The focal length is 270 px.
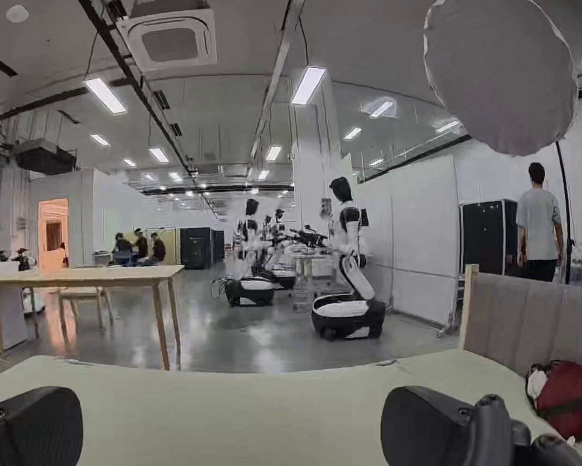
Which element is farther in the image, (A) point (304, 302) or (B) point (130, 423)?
(A) point (304, 302)

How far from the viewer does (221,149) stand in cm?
880.6

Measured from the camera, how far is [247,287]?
3.597 m

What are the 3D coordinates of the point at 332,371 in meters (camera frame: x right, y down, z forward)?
(0.179, 0.522, 0.929)

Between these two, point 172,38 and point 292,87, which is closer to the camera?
point 172,38

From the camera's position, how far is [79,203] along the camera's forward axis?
17.509 ft

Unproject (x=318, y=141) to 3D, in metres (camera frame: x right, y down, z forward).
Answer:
(0.718, -2.179, 6.162)

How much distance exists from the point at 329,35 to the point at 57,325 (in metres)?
6.865

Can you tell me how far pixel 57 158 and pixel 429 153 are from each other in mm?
11023

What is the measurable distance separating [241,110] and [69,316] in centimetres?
709.7

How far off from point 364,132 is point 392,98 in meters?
1.755

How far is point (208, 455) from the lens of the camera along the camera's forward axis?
43.9 centimetres

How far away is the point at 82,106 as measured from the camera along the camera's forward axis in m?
5.440

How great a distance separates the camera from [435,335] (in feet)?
7.781

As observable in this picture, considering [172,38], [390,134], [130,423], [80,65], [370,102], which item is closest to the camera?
[130,423]

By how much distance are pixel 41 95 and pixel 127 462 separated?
7793 millimetres

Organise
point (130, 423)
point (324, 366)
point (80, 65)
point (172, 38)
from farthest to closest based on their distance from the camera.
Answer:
point (80, 65) → point (172, 38) → point (324, 366) → point (130, 423)

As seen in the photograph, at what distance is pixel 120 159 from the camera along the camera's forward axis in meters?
7.244

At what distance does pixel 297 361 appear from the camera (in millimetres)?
1985

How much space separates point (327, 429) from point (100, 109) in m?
8.724

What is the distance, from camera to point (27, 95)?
3.722 meters

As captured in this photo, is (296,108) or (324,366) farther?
(296,108)

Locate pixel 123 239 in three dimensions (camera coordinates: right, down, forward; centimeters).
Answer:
(-399.0, 8.4, 550.2)
